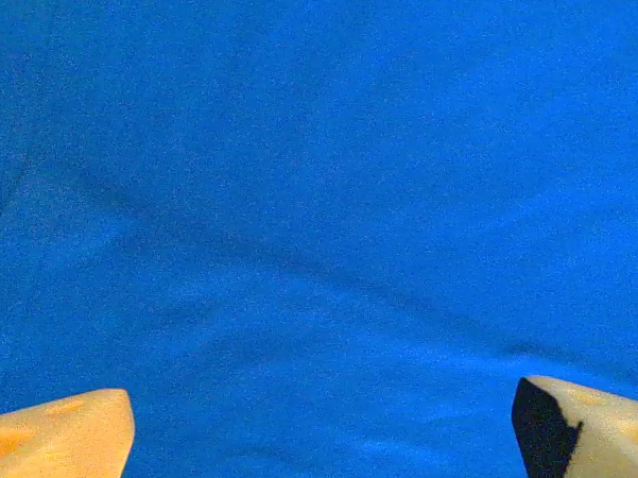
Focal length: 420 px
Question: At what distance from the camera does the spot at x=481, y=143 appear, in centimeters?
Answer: The spot at x=481, y=143 sits about 20.9 cm away.

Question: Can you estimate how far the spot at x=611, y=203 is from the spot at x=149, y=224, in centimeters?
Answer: The distance is about 24.4 cm.

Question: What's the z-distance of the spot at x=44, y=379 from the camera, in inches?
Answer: It's roughly 6.7 in from the lens.

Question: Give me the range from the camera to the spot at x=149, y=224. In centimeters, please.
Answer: Close to 17.4 cm.

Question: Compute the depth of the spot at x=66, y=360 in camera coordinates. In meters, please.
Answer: Approximately 0.172 m.

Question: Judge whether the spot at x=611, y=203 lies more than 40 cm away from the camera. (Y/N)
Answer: N.

